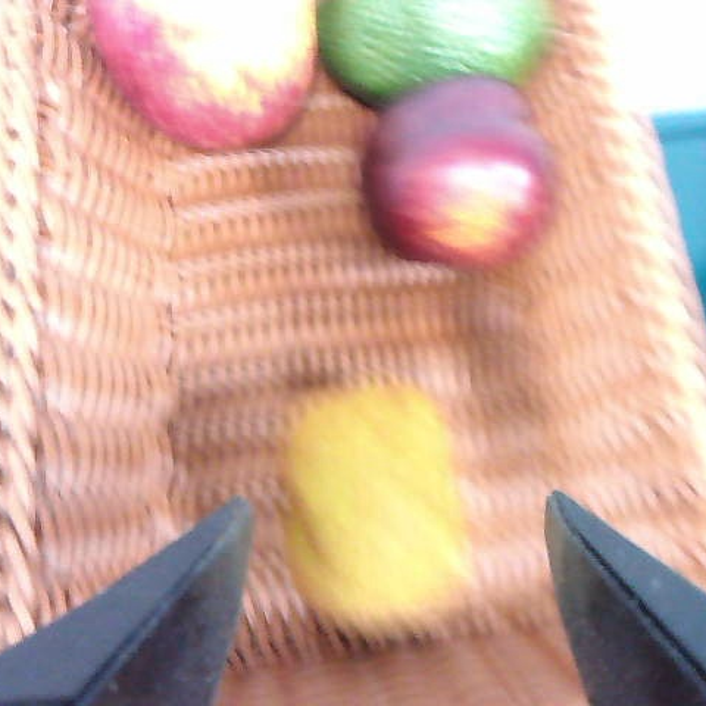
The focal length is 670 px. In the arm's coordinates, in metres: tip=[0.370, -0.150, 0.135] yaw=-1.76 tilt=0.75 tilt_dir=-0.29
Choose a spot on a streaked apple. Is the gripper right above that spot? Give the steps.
Streaked apple: at (206, 66)
Spot straight below the gripper: (384, 548)
Error right in the picture: about -0.056 m
Error up in the picture: about 0.138 m
Picture right, in the arm's axes = (cos(yaw), sin(yaw)) = (cos(-1.76), sin(-1.76)) = (-0.188, -0.982)
Picture up, in the arm's axes = (-sin(yaw), cos(yaw)) = (0.982, -0.188)
Move = error right * picture right + error up * picture up = -0.056 * (-0.188, -0.982) + 0.138 * (0.982, -0.188) = (0.146, 0.029) m
Target = tip + move = (0.370, -0.150) + (0.146, 0.029) = (0.516, -0.121) m
Length of the move = sqrt(0.146^2 + 0.029^2) = 0.149 m
Lined up (within 0.02 m)? 0.149 >= 0.02, so no
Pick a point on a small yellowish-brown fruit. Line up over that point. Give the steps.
Small yellowish-brown fruit: at (372, 508)
Spot straight below the gripper: (384, 548)
Error right in the picture: about -0.003 m
Error up in the picture: about 0.010 m
Picture right, in the arm's axes = (cos(yaw), sin(yaw)) = (cos(-1.76), sin(-1.76)) = (-0.188, -0.982)
Picture up, in the arm's axes = (-sin(yaw), cos(yaw)) = (0.982, -0.188)
Move = error right * picture right + error up * picture up = -0.003 * (-0.188, -0.982) + 0.010 * (0.982, -0.188) = (0.010, 0.001) m
Target = tip + move = (0.370, -0.150) + (0.010, 0.001) = (0.380, -0.149) m
Length of the move = sqrt(0.010^2 + 0.001^2) = 0.010 m
Already lined up (within 0.02 m)? 0.010 < 0.02, so yes
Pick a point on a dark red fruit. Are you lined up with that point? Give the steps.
Dark red fruit: at (459, 171)
Spot straight below the gripper: (384, 548)
Error right in the picture: about 0.021 m
Error up in the picture: about 0.108 m
Picture right, in the arm's axes = (cos(yaw), sin(yaw)) = (cos(-1.76), sin(-1.76)) = (-0.188, -0.982)
Picture up, in the arm's axes = (-sin(yaw), cos(yaw)) = (0.982, -0.188)
Move = error right * picture right + error up * picture up = 0.021 * (-0.188, -0.982) + 0.108 * (0.982, -0.188) = (0.102, -0.041) m
Target = tip + move = (0.370, -0.150) + (0.102, -0.041) = (0.472, -0.191) m
Length of the move = sqrt(0.102^2 + (-0.041)^2) = 0.110 m
Lined up (within 0.02 m)? 0.110 >= 0.02, so no
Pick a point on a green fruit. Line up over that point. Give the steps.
Green fruit: at (427, 37)
Spot straight below the gripper: (384, 548)
Error right in the picture: about 0.013 m
Error up in the picture: about 0.161 m
Picture right, in the arm's axes = (cos(yaw), sin(yaw)) = (cos(-1.76), sin(-1.76)) = (-0.188, -0.982)
Picture up, in the arm's axes = (-sin(yaw), cos(yaw)) = (0.982, -0.188)
Move = error right * picture right + error up * picture up = 0.013 * (-0.188, -0.982) + 0.161 * (0.982, -0.188) = (0.156, -0.043) m
Target = tip + move = (0.370, -0.150) + (0.156, -0.043) = (0.526, -0.193) m
Length of the move = sqrt(0.156^2 + (-0.043)^2) = 0.162 m
Already lined up (within 0.02 m)? 0.162 >= 0.02, so no
